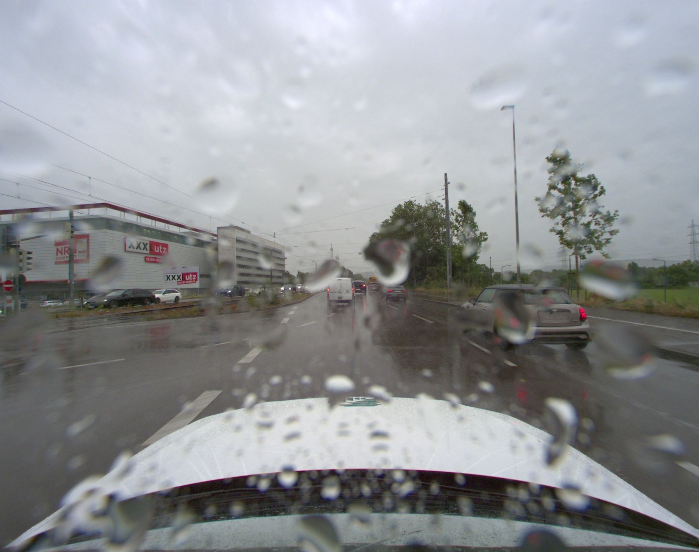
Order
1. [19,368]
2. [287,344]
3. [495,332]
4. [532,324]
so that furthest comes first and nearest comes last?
[19,368] > [287,344] > [495,332] > [532,324]

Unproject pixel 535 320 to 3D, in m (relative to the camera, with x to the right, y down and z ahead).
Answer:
(3.55, 0.85, 5.99)

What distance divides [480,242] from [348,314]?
54.8 feet

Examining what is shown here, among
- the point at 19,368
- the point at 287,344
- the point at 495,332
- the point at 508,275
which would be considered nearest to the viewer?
the point at 495,332

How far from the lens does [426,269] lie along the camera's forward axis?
125 ft

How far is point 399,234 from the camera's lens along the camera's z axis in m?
50.6

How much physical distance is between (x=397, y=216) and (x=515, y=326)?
144 feet

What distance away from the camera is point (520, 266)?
1961cm

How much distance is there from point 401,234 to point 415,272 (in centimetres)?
649

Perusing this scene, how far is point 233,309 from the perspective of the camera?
16.3 metres

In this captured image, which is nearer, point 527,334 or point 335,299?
point 527,334

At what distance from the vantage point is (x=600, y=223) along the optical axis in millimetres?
15820

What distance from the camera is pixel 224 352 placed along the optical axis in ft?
51.5

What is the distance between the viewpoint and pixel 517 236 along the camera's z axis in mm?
19635

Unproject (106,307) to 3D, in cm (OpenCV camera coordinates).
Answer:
(-1577, 205, 2037)

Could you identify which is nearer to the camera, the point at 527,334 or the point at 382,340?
the point at 527,334

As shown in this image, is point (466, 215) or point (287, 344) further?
point (466, 215)

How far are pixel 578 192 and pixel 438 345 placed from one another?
45.0 ft

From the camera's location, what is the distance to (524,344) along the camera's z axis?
6003 mm

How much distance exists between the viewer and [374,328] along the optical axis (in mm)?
10053

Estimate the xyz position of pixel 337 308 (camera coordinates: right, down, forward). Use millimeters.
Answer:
(-684, 1876, 18529)

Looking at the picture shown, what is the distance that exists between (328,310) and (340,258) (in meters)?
3.90

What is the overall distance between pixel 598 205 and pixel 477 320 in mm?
13485
